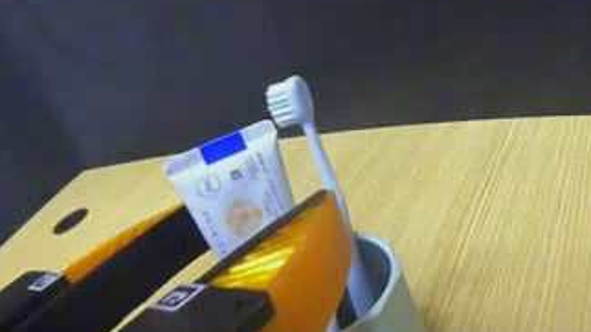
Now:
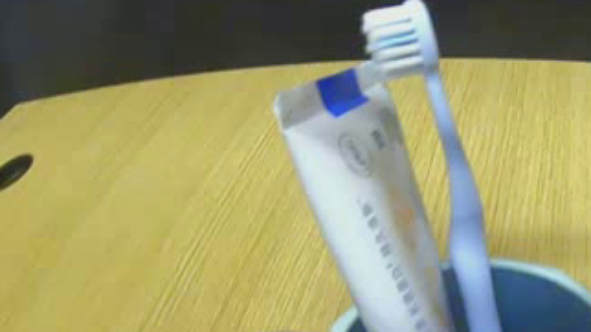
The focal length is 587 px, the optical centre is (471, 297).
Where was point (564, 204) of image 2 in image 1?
[478, 219]
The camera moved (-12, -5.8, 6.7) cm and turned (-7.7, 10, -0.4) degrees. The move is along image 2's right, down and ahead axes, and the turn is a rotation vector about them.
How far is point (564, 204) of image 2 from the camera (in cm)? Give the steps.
Match in image 1: (478, 219)
Lens distortion: too large to triangulate
Depth by eye ≈ 33.3 cm
